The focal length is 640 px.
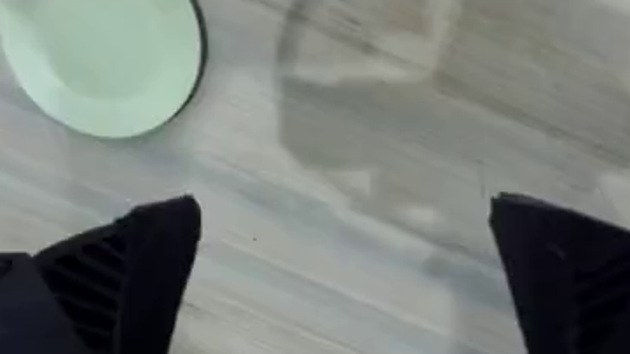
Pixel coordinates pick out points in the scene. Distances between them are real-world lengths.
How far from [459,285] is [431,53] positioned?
5.72 inches

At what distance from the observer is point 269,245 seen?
0.399m

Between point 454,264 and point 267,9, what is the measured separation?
0.187 metres

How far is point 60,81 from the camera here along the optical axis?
374 millimetres

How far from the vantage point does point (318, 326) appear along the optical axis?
416 mm

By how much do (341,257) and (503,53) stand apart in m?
0.155

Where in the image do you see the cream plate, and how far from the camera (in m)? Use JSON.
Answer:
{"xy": [102, 32], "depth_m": 0.361}

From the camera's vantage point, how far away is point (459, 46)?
1.118ft

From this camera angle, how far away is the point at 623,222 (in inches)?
14.33

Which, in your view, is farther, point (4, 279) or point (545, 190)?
point (545, 190)

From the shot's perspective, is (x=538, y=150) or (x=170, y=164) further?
(x=170, y=164)

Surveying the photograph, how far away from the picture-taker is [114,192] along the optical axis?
40.0 centimetres

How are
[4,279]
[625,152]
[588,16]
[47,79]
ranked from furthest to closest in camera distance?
[47,79] → [625,152] → [588,16] → [4,279]

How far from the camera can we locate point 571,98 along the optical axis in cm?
34.3

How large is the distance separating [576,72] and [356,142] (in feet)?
0.413

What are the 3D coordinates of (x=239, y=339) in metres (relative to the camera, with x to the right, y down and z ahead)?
(-0.049, 0.108, 0.428)

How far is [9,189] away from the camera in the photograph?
40.9cm

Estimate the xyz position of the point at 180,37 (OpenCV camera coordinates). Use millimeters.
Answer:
(-74, -77, 354)
